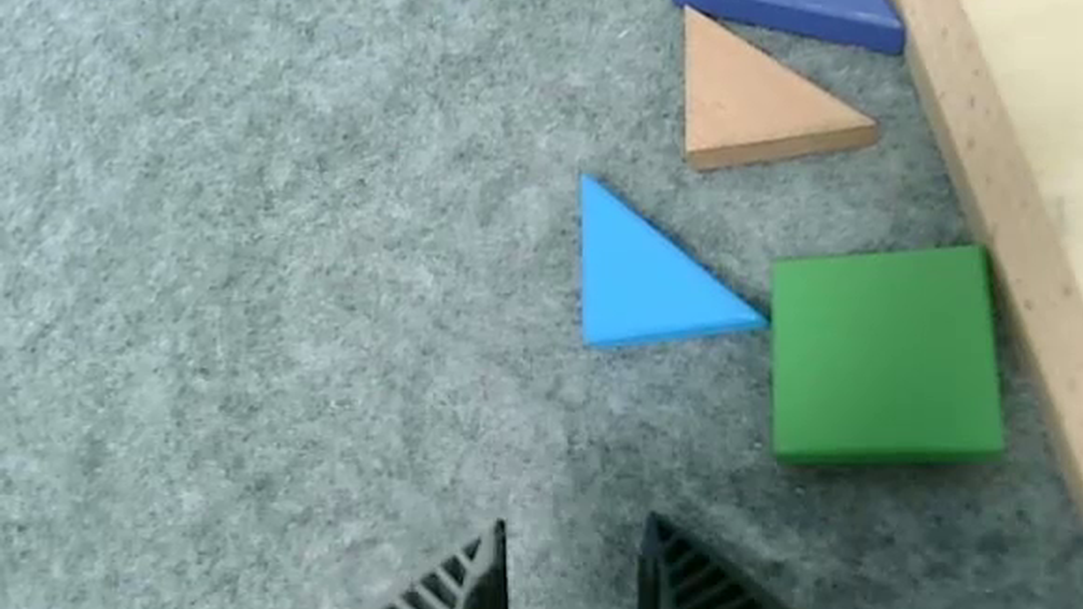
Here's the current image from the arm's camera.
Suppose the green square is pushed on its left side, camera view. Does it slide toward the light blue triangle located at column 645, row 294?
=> No.
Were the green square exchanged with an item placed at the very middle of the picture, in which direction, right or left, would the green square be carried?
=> Left.
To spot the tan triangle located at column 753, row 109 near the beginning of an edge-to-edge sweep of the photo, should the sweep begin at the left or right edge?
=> Right.
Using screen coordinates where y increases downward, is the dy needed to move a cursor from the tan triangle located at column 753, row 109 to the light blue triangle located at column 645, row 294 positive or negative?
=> Positive.
